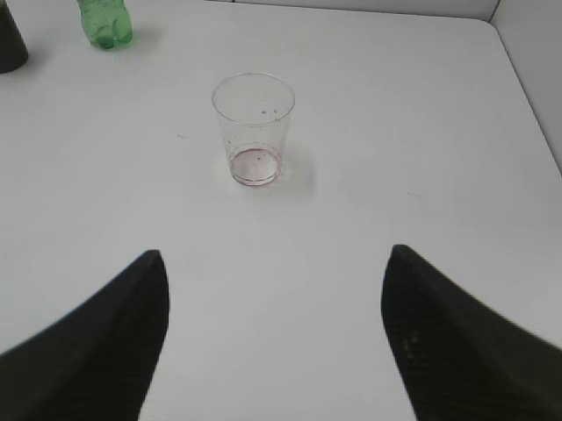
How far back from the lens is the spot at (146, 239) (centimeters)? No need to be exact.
I'd say 39 centimeters.

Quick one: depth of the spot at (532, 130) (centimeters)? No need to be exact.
Its depth is about 50 centimeters.

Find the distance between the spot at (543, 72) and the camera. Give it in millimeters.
516 millimeters or so.

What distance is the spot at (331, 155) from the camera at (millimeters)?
It's roughly 459 millimeters from the lens.

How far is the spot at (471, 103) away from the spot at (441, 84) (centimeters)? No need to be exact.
I'd say 4 centimeters.

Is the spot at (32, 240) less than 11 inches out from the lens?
no

